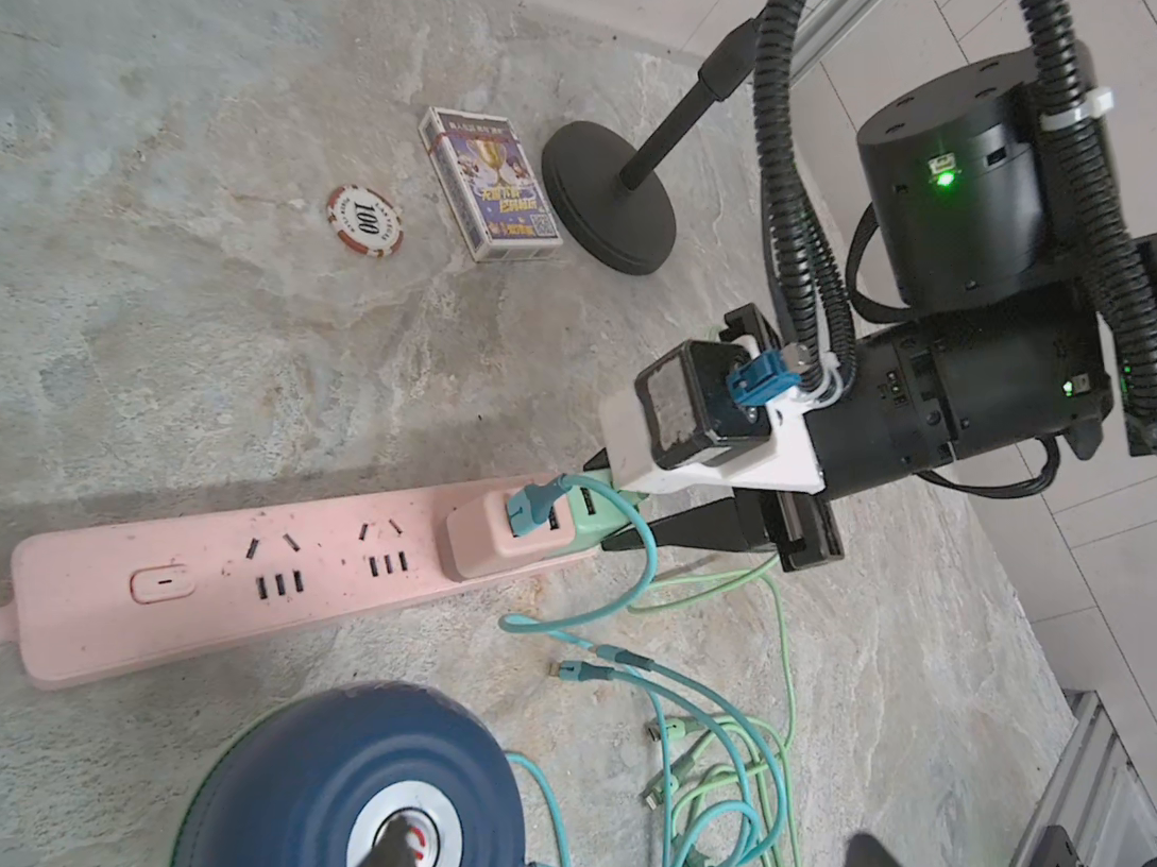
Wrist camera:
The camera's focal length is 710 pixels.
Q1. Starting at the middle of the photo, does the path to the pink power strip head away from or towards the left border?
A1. Towards.

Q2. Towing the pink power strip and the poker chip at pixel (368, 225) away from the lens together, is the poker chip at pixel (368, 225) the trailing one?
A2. No.

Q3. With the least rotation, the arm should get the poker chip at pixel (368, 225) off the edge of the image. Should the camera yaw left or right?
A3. Right.

